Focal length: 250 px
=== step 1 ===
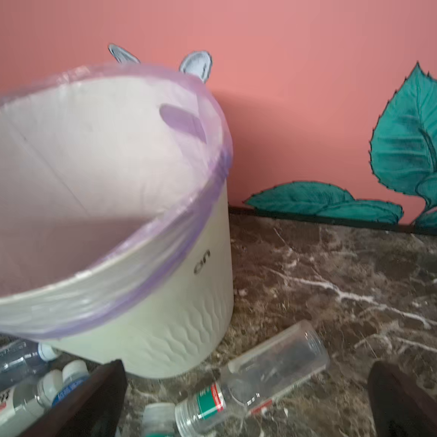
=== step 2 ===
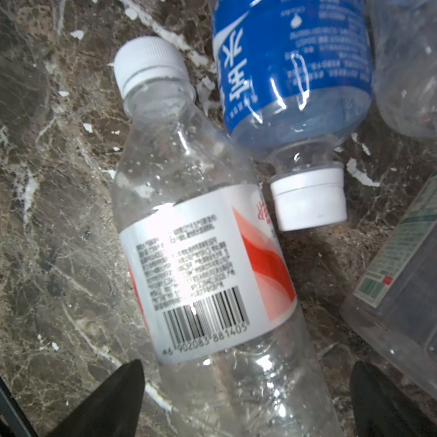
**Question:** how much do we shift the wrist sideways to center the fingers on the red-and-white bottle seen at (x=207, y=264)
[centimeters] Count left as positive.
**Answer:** +1.1

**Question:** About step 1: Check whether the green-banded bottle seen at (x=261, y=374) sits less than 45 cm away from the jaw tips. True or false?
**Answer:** true

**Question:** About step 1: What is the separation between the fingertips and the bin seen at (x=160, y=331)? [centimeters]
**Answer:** 16.5

